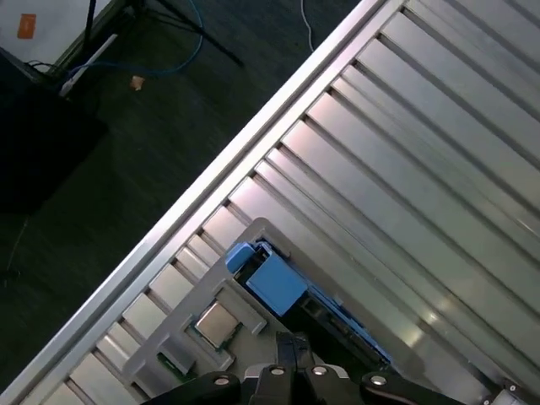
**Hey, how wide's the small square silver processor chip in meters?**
0.033

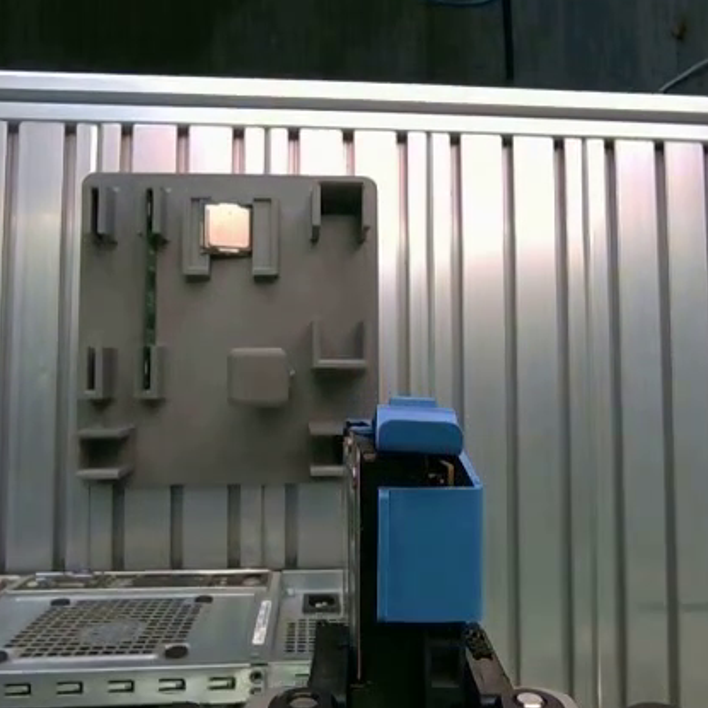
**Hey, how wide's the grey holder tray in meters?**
0.204

